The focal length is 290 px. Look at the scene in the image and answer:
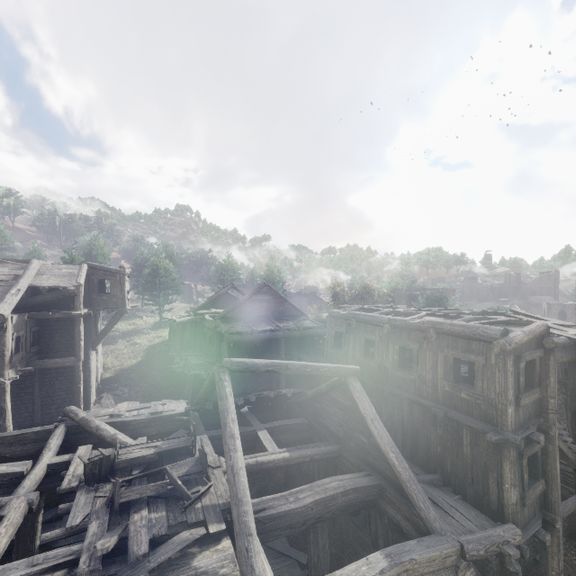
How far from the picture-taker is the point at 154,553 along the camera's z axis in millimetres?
5844

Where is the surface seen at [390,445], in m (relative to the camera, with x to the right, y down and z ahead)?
(3.03, 4.69, 8.55)

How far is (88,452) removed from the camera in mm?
9008

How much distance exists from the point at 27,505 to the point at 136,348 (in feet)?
80.6

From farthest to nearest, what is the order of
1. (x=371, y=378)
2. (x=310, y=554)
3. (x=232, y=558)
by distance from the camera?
1. (x=371, y=378)
2. (x=310, y=554)
3. (x=232, y=558)

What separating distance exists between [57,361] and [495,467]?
2086 cm

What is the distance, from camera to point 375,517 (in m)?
8.87

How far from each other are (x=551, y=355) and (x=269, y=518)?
9722mm

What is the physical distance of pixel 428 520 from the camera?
6984 mm

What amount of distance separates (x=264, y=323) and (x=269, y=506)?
650 inches

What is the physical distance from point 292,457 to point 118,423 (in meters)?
7.22

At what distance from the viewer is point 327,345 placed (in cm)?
1631

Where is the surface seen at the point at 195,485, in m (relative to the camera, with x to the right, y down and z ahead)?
(-2.47, 5.29, 7.71)

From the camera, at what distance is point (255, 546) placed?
18.5 ft

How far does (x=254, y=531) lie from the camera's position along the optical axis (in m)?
5.84

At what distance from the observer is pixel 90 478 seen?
764 cm

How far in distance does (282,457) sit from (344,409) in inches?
109

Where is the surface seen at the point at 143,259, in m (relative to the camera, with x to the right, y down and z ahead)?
(-25.67, -5.04, 51.19)

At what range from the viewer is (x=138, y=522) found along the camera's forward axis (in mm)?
6430

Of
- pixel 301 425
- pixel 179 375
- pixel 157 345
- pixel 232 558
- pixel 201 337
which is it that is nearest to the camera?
pixel 232 558

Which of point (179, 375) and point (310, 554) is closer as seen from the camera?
point (310, 554)

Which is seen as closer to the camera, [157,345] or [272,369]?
[272,369]

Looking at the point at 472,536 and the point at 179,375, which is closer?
the point at 472,536
